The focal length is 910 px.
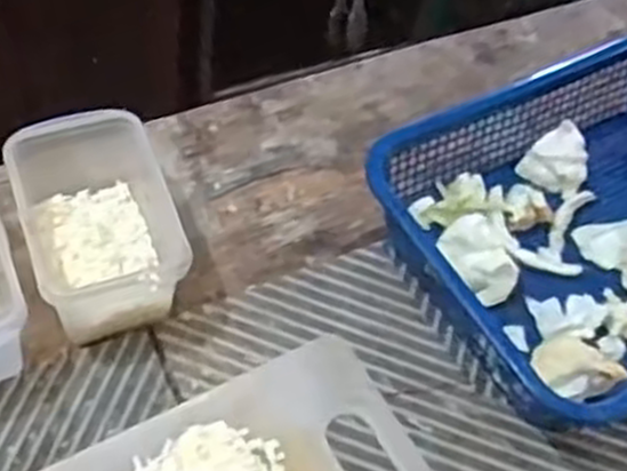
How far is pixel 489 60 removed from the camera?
0.898 meters

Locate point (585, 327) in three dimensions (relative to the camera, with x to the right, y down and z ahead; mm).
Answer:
(206, 68, 721)

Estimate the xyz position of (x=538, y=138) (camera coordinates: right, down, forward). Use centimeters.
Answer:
(19.6, -8.7, 81.3)

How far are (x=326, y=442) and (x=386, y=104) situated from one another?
0.338 meters

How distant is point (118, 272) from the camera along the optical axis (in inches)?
26.31

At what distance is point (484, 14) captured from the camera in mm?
1751

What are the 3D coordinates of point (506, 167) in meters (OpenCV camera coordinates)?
(0.168, -0.062, 0.814)

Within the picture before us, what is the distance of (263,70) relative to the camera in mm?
1547

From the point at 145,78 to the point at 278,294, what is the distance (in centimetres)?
87.1

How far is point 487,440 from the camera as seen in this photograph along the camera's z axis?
0.671 meters

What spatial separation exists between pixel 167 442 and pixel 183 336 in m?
0.086

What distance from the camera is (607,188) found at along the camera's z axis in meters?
0.820

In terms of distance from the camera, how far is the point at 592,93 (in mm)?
821

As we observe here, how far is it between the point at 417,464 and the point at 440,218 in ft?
0.660

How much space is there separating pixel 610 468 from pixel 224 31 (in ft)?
3.390

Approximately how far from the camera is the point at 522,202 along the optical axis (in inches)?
30.02

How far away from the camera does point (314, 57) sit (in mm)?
1528
